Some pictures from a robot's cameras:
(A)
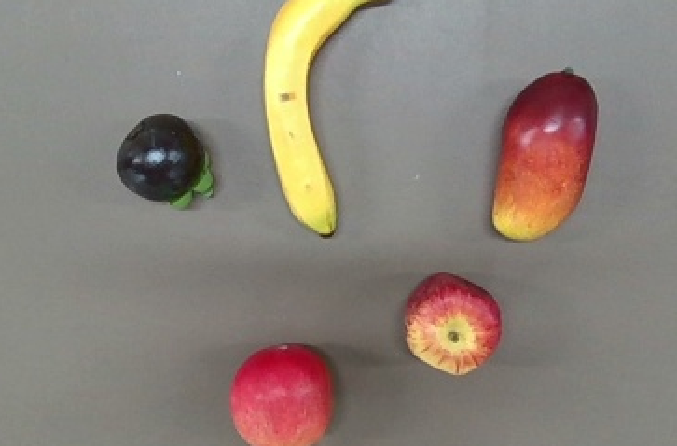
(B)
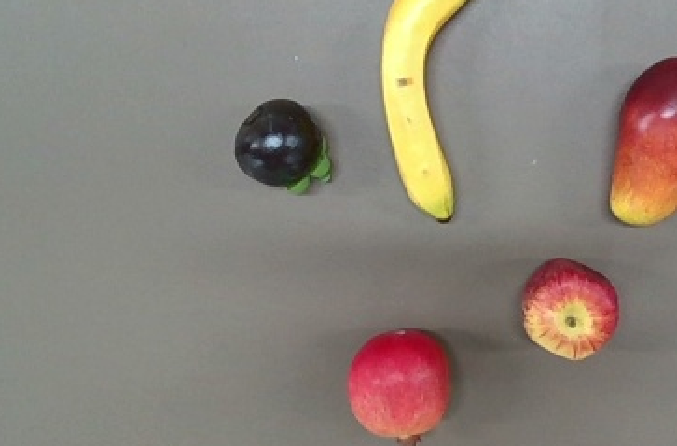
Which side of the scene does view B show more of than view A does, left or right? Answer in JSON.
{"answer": "left"}
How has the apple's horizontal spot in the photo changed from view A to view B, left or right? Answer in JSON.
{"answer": "right"}
